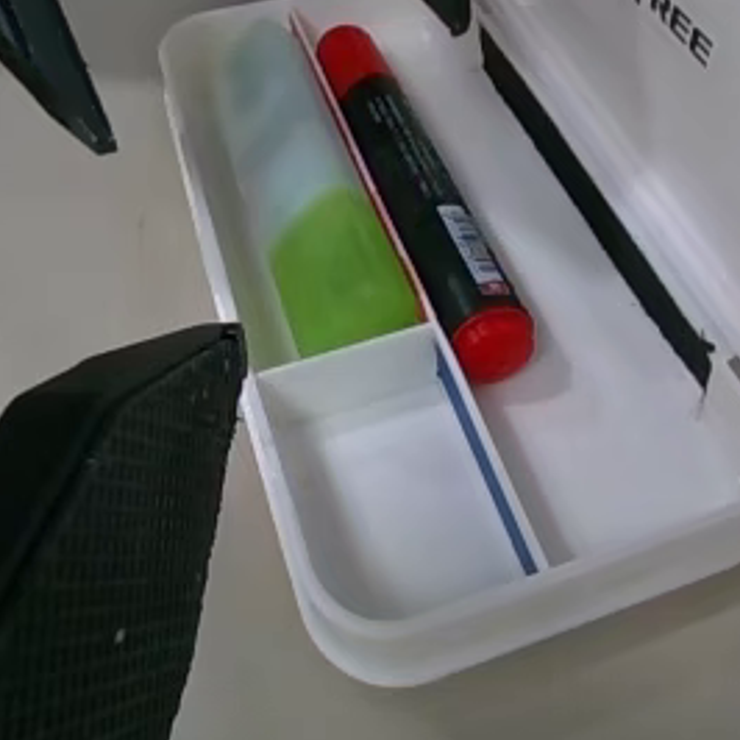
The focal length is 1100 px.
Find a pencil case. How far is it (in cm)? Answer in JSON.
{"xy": [574, 299], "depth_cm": 23.7}
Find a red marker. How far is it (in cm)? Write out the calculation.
Position in the image: (421, 204)
Edge pixels: (389, 221), (454, 185)
Size in pixels = √((454 − 389)² + (221 − 185)²) = 74 px
Actual size ≈ 1.6 cm
Depth = focal length × actual size / size in pixels = 1100 × 1.6 / 74 = 23.8 cm
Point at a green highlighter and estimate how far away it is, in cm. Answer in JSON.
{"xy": [293, 204], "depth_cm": 23.4}
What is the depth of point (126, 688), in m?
0.071
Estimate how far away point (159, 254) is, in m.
0.261
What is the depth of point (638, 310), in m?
0.233
